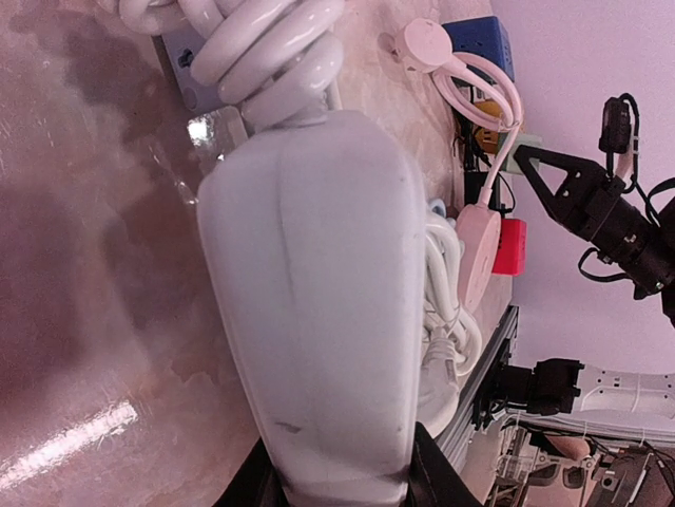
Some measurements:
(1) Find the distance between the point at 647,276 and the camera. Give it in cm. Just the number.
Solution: 28.3
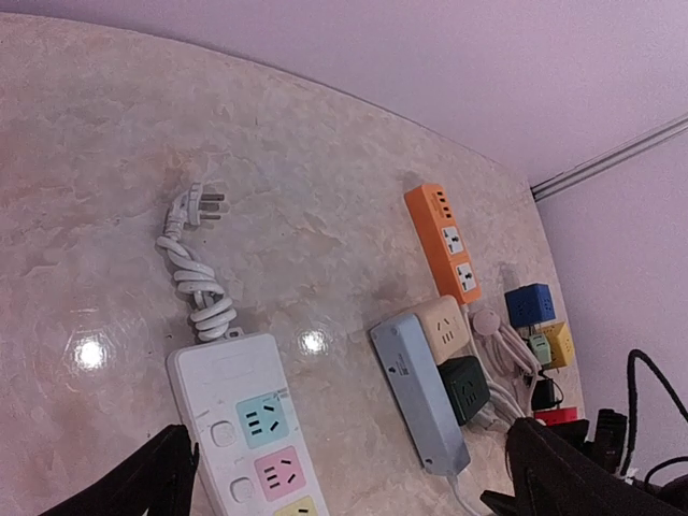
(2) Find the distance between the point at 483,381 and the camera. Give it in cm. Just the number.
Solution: 37.6
